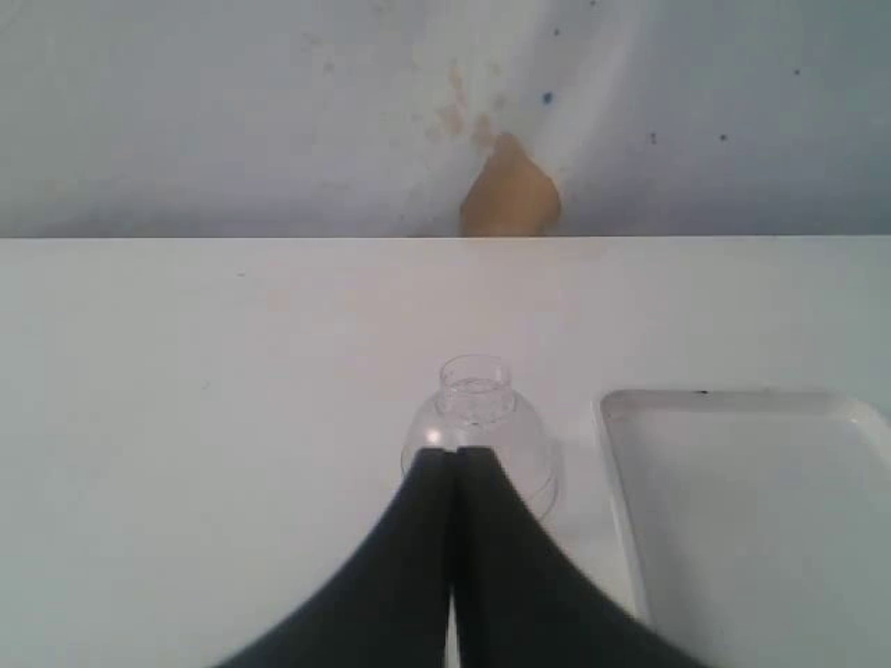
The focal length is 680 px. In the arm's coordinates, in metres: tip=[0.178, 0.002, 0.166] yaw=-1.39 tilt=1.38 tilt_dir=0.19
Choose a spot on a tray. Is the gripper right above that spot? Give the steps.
Tray: at (752, 529)
Where the gripper would land: below the picture
Error right in the picture ≈ 0.157 m
Error up in the picture ≈ 0.163 m
Picture right, in the arm's axes = (cos(yaw), sin(yaw)) = (cos(-1.39), sin(-1.39)) = (0.180, -0.984)
Picture up, in the arm's axes = (-sin(yaw), cos(yaw)) = (0.984, 0.180)
Move = error right * picture right + error up * picture up = 0.157 * (0.180, -0.984) + 0.163 * (0.984, 0.180) = (0.189, -0.125) m
Target = tip + move = (0.178, 0.002) + (0.189, -0.125) = (0.367, -0.123) m
Length of the move = sqrt(0.189^2 + (-0.125)^2) = 0.227 m
Lined up (within 0.02 m)? 0.227 >= 0.02, so no
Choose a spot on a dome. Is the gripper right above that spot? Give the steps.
Dome: at (476, 430)
Where the gripper would land: below the picture
Error right in the picture ≈ 0.013 m
Error up in the picture ≈ 0.189 m
Picture right, in the arm's axes = (cos(yaw), sin(yaw)) = (cos(-1.39), sin(-1.39)) = (0.180, -0.984)
Picture up, in the arm's axes = (-sin(yaw), cos(yaw)) = (0.984, 0.180)
Move = error right * picture right + error up * picture up = 0.013 * (0.180, -0.984) + 0.189 * (0.984, 0.180) = (0.188, 0.021) m
Target = tip + move = (0.178, 0.002) + (0.188, 0.021) = (0.366, 0.023) m
Length of the move = sqrt(0.188^2 + 0.021^2) = 0.189 m
Lined up (within 0.02 m)? 0.189 >= 0.02, so no
